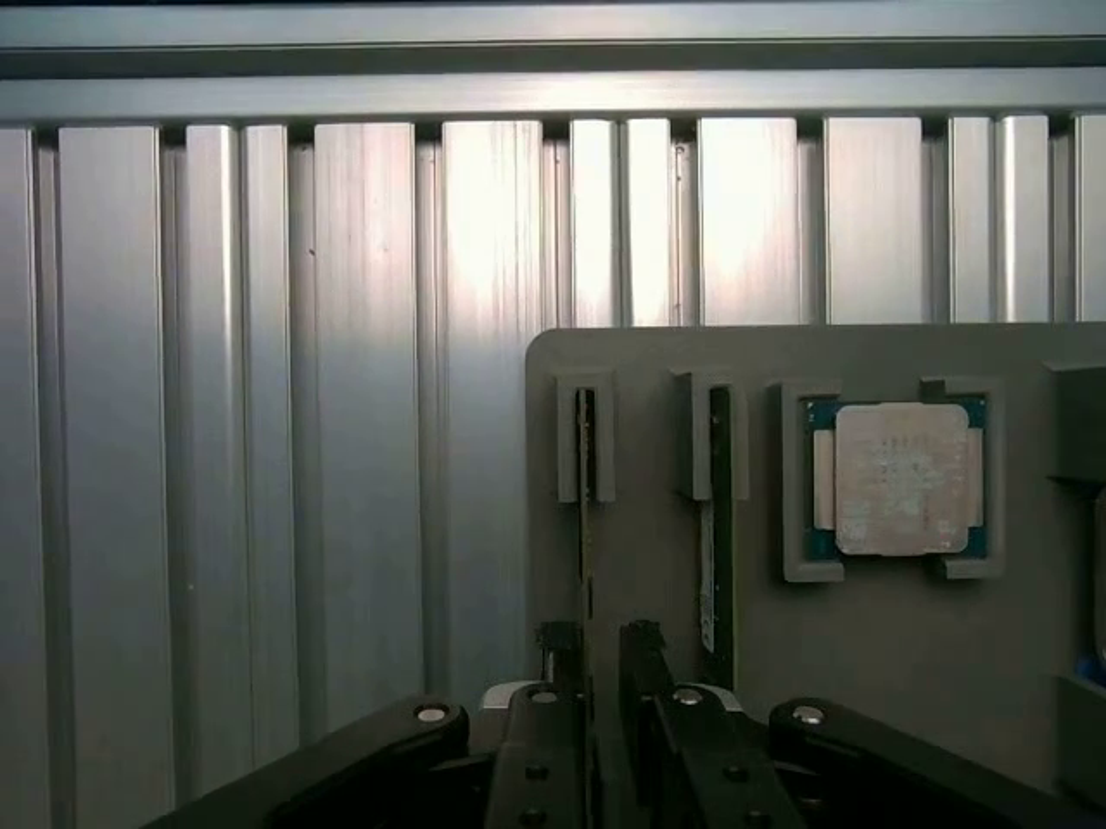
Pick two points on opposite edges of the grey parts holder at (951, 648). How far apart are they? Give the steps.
True size ≈ 16.8 cm
Edge pixels: (531, 555), (1087, 555)
Apparent size = 1087 - 531 = 556 px
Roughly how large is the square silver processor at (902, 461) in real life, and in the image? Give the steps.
True size ≈ 4.3 cm
Edge pixels: (902, 403), (902, 555)
Apparent size = 555 - 403 = 152 px
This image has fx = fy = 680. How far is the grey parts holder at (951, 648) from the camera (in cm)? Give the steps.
Depth = focal length * true size / apparent size = 680 * 16.8 / 556 = 20.5 cm
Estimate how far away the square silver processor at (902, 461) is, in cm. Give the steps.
Depth = focal length * true size / apparent size = 680 * 4.3 / 152 = 19.2 cm
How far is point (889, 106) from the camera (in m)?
0.21
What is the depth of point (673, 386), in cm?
20.4
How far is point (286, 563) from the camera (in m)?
0.21
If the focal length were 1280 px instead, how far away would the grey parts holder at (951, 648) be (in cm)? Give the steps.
Depth = focal length * true size / apparent size = 1280 * 16.8 / 556 = 38.7 cm
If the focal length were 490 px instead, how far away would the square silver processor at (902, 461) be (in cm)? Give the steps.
Depth = focal length * true size / apparent size = 490 * 4.3 / 152 = 13.9 cm
